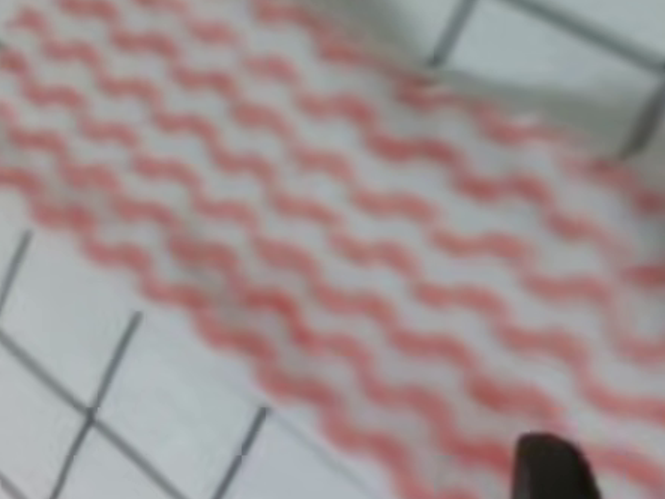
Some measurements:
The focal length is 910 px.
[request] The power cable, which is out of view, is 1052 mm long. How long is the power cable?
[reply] The power cable is 1052 mm long.
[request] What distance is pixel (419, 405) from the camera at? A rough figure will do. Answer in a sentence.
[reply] The distance from the camera to pixel (419, 405) is 0.22 m.
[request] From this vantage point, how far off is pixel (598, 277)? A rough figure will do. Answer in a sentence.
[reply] The camera's distance to pixel (598, 277) comes out to 0.20 m.
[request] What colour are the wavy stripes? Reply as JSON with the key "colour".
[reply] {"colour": "red"}
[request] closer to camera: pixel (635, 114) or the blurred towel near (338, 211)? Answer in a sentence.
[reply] For pixel (635, 114) versus the blurred towel near (338, 211), closer to the camera is pixel (635, 114).
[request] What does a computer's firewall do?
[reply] A firewall monitors network traffic and blocks connections that its rules don't allow.
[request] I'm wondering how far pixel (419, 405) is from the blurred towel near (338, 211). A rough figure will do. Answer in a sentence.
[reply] The distance from the blurred towel near (338, 211) to pixel (419, 405) is 0.05 m.
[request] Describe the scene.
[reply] A cloth with red and white wavy stripes lies diagonally across a white tiled surface with dark grout lines. The picture is blurry, and a dark tip, probably part of the gripper, shows at the bottom edge towards the right.
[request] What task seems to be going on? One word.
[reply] Wiping
